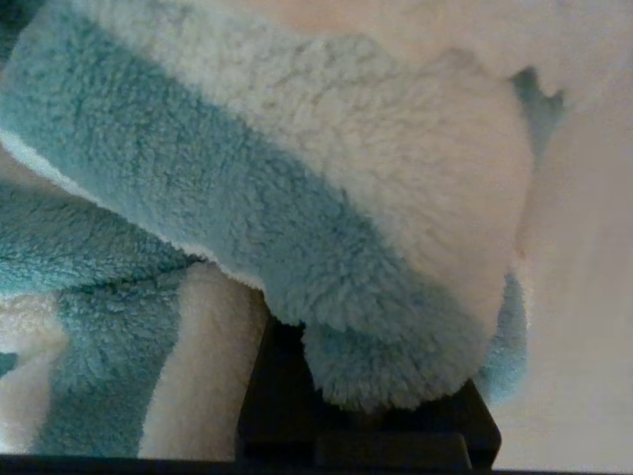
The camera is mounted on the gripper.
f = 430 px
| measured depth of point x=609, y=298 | 14.1 cm |
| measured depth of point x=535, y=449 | 15.7 cm |
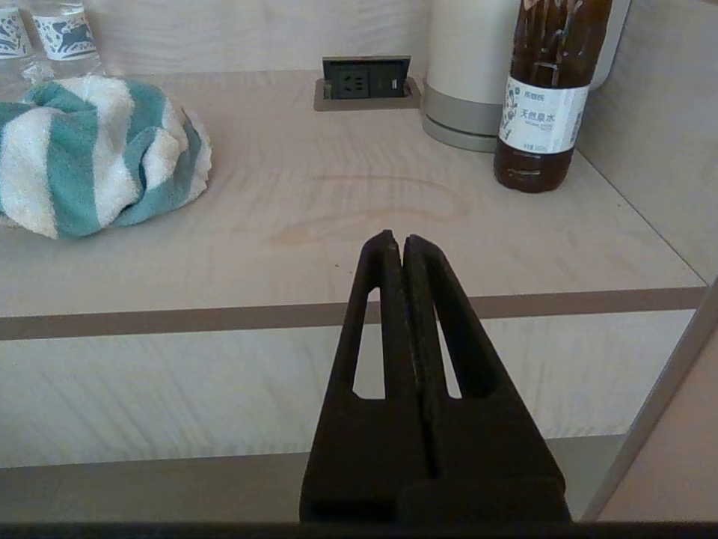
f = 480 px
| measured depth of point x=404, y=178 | 43.2 cm |
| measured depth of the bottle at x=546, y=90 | 34.8 cm |
